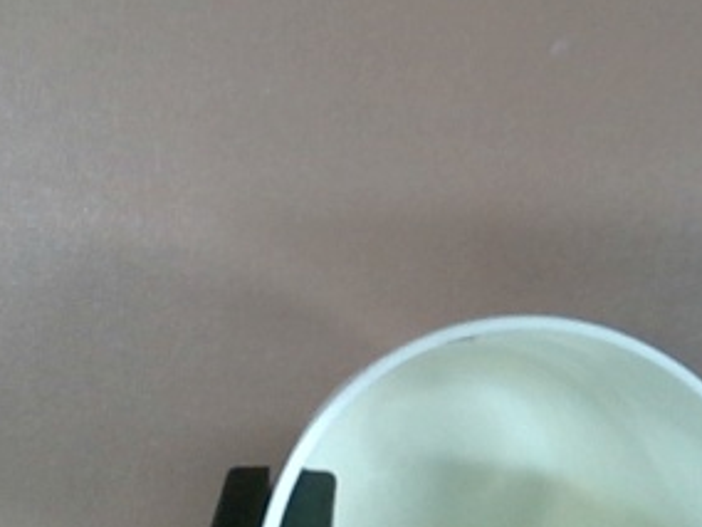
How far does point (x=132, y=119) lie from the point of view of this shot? 25 cm, roughly.
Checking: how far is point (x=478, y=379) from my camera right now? Somewhere near 20 cm.
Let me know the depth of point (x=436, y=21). That's 25 cm.
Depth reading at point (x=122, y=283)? Close to 25 cm.
